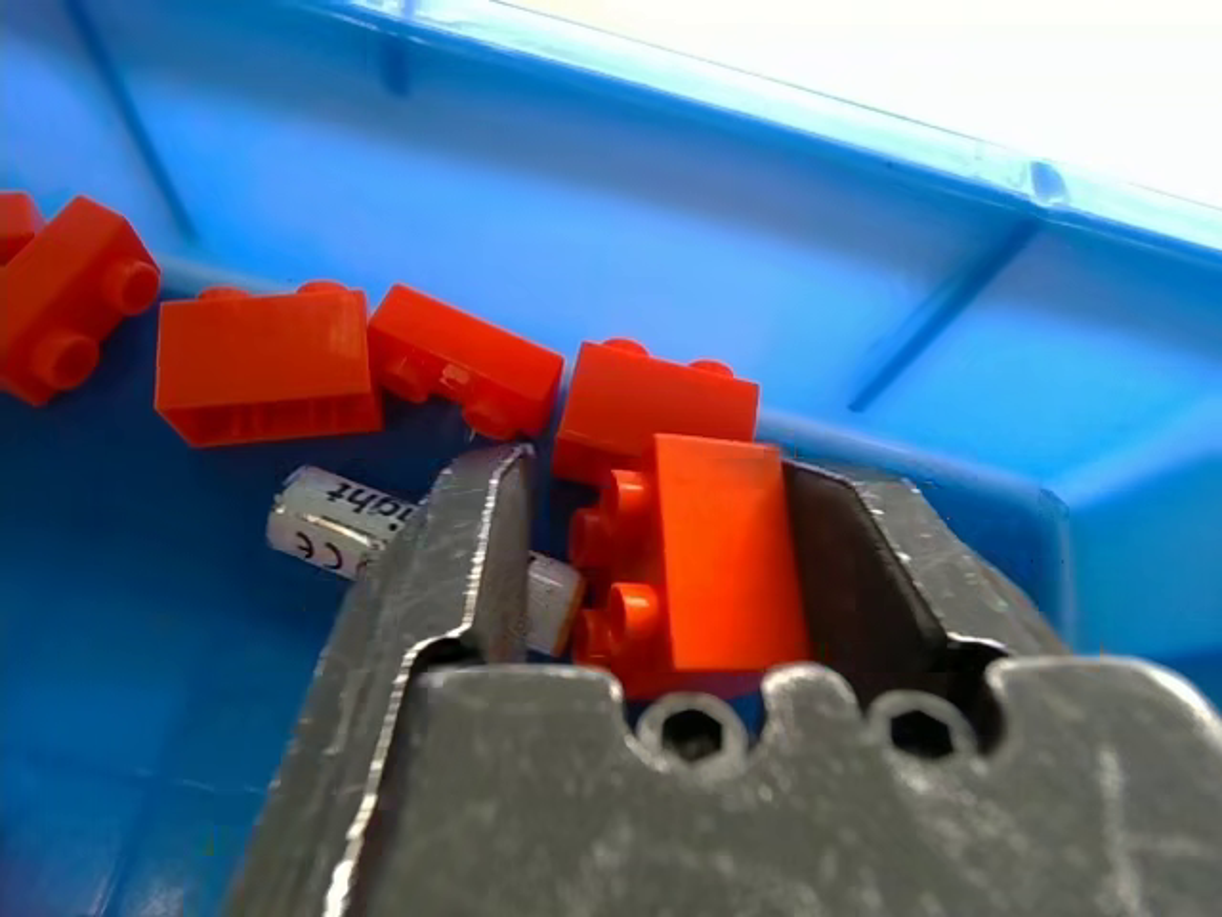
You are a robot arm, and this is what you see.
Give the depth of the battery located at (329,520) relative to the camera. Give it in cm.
Its depth is about 11.2 centimeters.
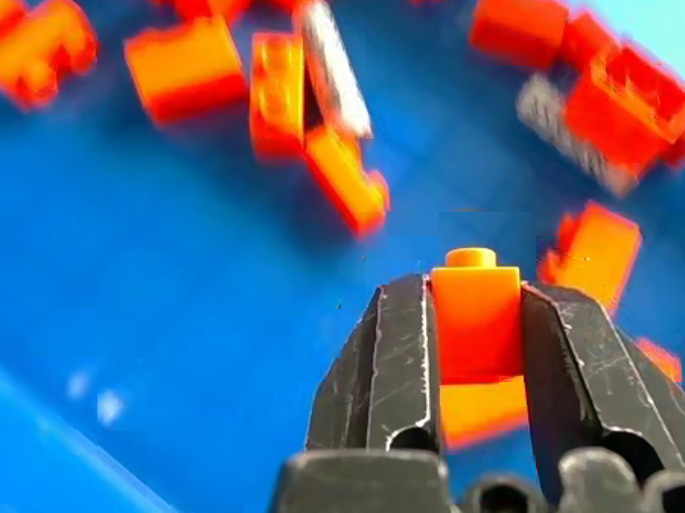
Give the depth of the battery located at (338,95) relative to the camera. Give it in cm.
Its depth is about 19.0 centimeters.
